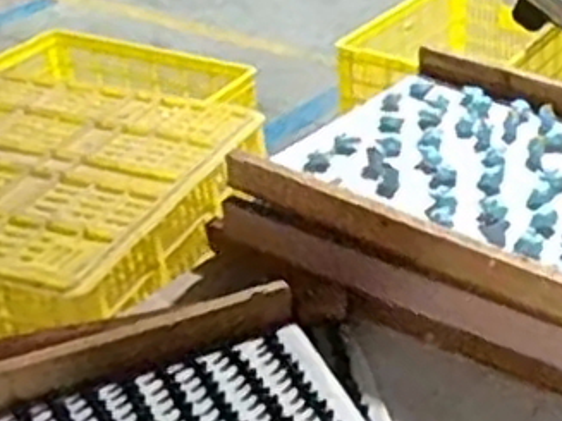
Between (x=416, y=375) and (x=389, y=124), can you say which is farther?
(x=389, y=124)

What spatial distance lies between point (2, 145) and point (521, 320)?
68.6 centimetres

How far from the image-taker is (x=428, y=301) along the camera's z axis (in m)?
1.05

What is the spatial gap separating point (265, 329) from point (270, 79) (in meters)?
1.79

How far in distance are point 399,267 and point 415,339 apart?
7.8cm

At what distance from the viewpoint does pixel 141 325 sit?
103.2cm

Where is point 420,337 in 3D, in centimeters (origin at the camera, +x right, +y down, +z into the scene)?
(14.5, 13.2, 106.0)

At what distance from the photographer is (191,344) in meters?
1.03

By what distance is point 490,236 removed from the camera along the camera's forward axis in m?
1.03

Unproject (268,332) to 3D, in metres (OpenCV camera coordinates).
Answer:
(-0.010, 0.120, 1.035)

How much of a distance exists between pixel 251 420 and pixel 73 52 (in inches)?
62.68

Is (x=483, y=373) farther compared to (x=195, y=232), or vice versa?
(x=195, y=232)

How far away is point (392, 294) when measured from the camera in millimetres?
1068

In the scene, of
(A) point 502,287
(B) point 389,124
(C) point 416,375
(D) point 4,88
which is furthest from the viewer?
(D) point 4,88

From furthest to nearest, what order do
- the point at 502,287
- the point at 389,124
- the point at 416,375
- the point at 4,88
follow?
the point at 4,88, the point at 389,124, the point at 416,375, the point at 502,287

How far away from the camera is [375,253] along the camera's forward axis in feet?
3.49

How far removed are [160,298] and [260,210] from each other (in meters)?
0.14

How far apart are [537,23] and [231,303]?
1.56 m

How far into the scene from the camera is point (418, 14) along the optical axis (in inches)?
109.44

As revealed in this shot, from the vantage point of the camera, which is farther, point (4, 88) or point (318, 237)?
point (4, 88)

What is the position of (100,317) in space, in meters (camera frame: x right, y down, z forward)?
(-0.179, 0.106, 1.084)

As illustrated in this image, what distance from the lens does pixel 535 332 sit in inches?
38.80

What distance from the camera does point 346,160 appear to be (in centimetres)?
119.3
